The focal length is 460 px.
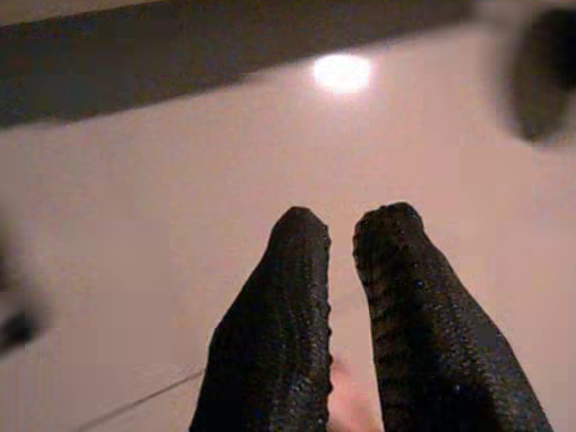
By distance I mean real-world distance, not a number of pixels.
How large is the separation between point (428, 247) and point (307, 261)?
22mm

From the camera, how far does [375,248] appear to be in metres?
0.086

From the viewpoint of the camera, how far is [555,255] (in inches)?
34.29

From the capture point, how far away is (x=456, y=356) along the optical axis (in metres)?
0.060

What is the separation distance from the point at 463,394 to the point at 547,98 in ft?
3.132

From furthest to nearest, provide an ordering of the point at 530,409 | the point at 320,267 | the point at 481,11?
the point at 481,11 → the point at 320,267 → the point at 530,409

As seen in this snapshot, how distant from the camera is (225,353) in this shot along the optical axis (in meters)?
0.065

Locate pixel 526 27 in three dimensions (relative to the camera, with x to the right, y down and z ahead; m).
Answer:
(0.457, -0.361, 0.822)

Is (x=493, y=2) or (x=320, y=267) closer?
(x=320, y=267)

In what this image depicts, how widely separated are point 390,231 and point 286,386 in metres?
0.037

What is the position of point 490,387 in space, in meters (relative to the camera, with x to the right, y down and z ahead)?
(0.026, 0.022, 0.057)

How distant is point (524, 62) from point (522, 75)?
0.081 feet

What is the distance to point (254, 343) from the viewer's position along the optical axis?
0.064 meters

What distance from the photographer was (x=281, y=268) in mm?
75

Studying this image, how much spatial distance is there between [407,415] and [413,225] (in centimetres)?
3.5

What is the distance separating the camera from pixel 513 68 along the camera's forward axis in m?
0.825

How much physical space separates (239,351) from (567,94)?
1.002 metres

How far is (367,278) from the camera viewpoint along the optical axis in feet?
0.284

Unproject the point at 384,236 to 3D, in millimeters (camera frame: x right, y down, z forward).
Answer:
(18, 4, 84)

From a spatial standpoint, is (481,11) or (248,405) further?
(481,11)

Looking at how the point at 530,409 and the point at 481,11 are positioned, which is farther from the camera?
the point at 481,11

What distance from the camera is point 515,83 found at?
82.6 cm

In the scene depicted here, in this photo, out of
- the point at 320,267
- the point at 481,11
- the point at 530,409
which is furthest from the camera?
the point at 481,11
